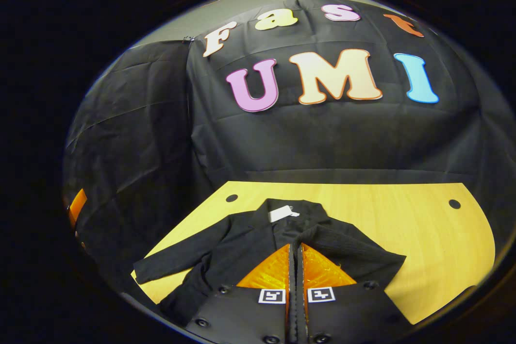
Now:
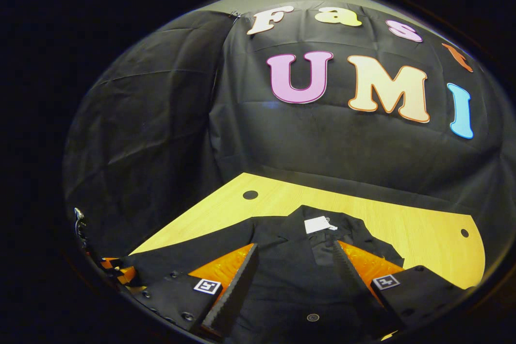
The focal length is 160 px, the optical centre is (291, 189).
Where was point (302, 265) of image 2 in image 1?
[263, 247]
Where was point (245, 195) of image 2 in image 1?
[227, 199]
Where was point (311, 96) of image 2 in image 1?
[269, 102]
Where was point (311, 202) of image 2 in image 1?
[280, 194]
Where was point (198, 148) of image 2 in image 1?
[189, 166]
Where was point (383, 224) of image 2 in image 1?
[348, 205]
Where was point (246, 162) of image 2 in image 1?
[233, 171]
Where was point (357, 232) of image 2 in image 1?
[314, 215]
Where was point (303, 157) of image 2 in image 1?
[277, 157]
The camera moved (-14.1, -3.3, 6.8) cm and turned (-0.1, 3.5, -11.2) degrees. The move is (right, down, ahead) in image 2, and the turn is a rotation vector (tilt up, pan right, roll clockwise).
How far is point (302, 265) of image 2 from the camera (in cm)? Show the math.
Same point in image 1: (263, 247)
Lens distortion: too large to triangulate
Estimated depth: about 28.7 cm
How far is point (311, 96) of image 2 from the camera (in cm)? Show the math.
Same point in image 1: (269, 102)
Lens distortion: too large to triangulate
Estimated depth: about 57.9 cm
